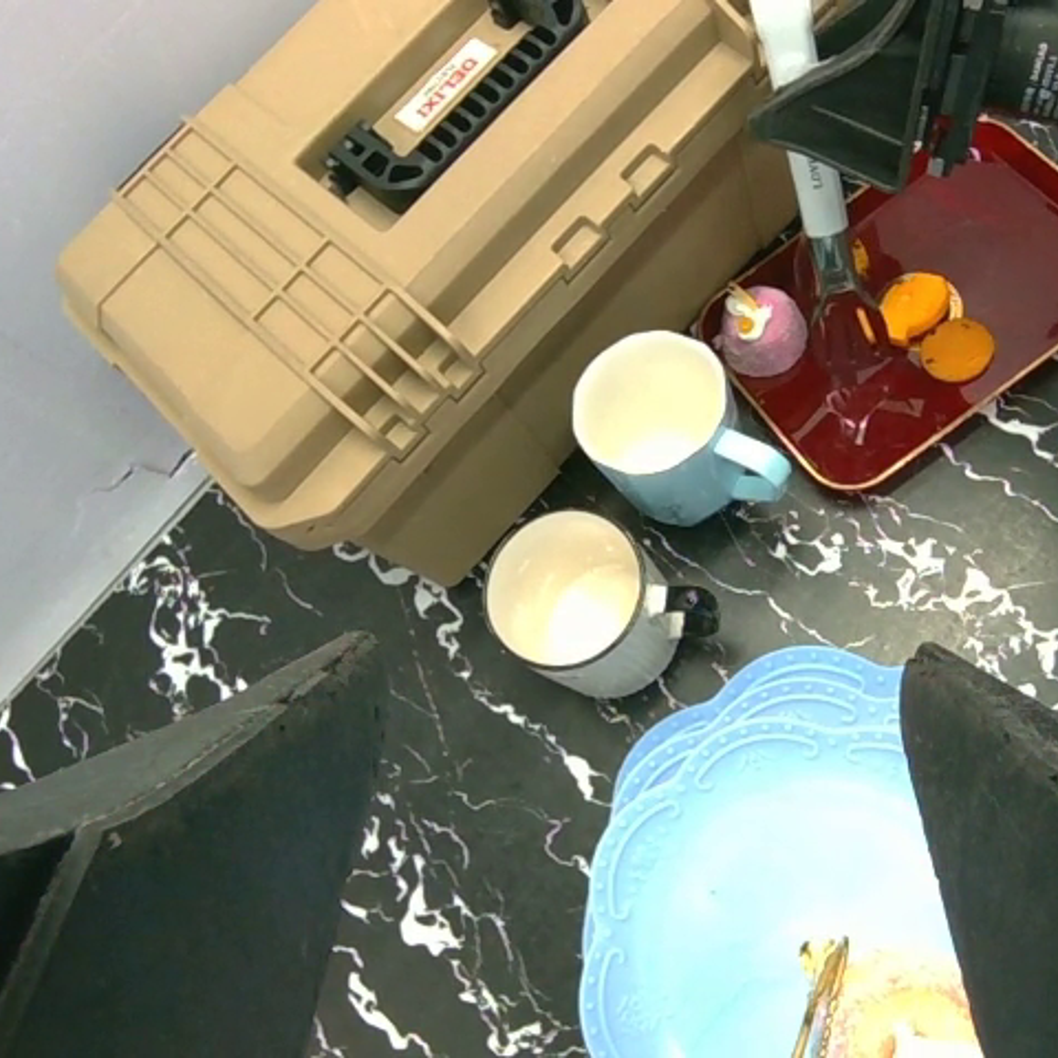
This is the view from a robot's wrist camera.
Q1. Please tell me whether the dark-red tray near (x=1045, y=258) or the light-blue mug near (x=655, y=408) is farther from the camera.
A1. dark-red tray

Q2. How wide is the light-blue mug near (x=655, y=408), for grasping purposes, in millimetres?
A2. 75

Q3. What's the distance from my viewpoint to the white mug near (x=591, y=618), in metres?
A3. 0.485

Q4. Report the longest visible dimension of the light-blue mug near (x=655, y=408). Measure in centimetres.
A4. 10.9

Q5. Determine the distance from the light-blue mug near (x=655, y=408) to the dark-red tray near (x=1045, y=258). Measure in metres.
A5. 0.275

